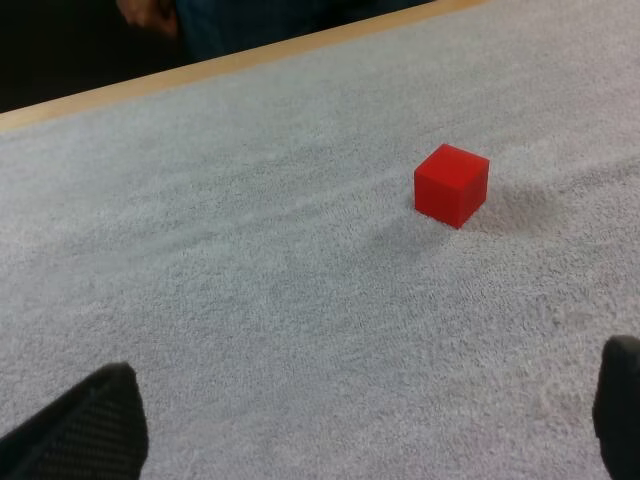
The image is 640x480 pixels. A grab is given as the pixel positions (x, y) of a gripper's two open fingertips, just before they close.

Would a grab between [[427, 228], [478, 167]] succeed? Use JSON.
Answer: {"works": true}

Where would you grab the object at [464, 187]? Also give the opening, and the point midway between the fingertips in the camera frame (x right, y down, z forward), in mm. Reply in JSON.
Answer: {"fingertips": [[403, 181], [499, 214]], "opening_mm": 77, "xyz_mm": [85, -39, 440]}

